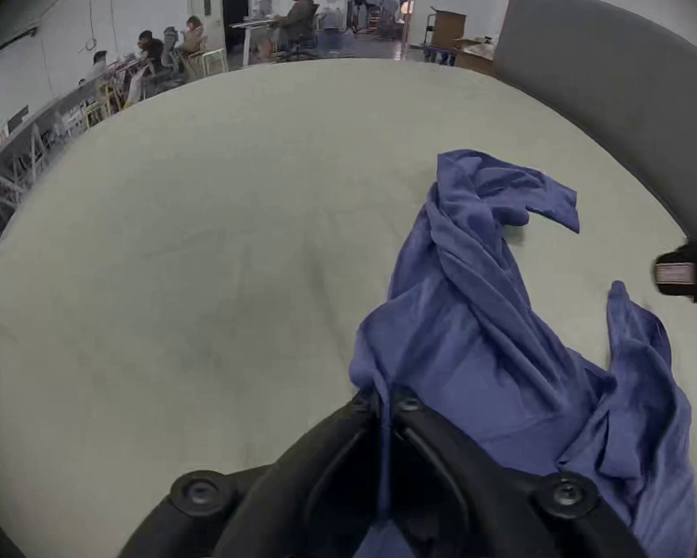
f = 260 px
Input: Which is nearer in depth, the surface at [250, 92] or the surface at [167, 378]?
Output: the surface at [167, 378]
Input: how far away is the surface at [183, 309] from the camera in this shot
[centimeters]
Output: 17.6cm
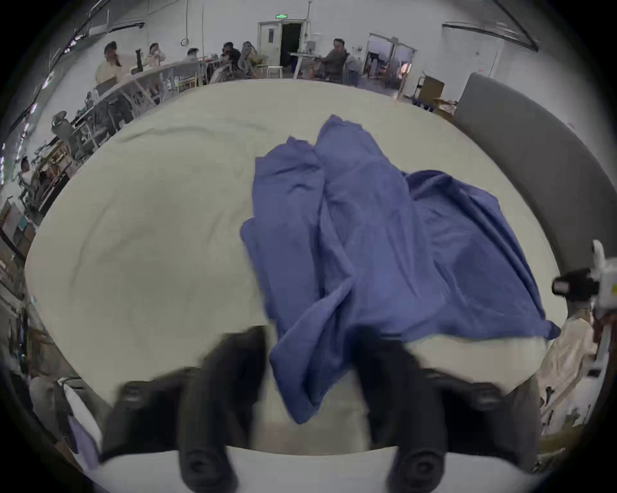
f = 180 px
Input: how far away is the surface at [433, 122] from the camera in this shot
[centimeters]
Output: 66.8cm
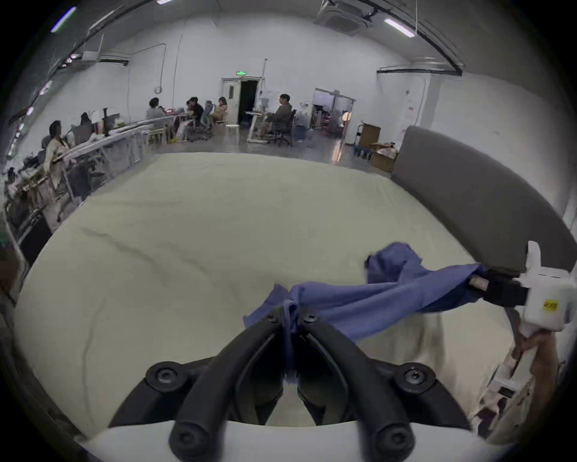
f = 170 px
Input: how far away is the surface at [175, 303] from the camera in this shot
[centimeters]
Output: 25.6cm
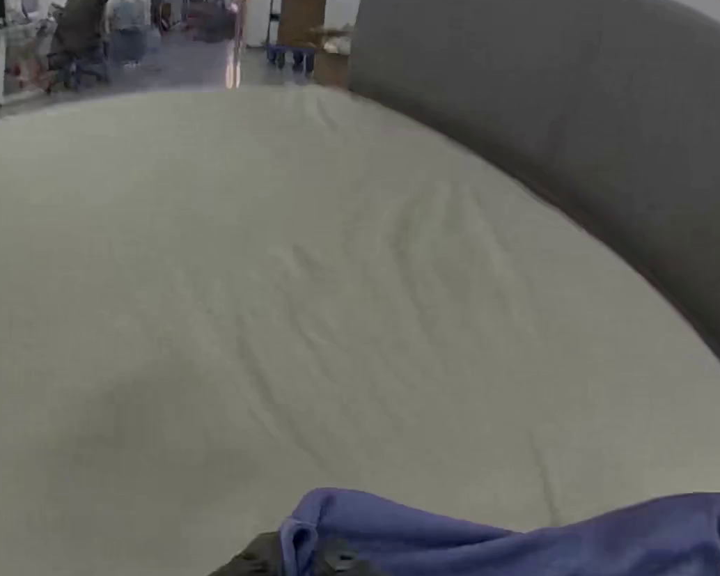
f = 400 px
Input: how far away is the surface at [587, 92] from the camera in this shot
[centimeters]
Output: 64.8cm
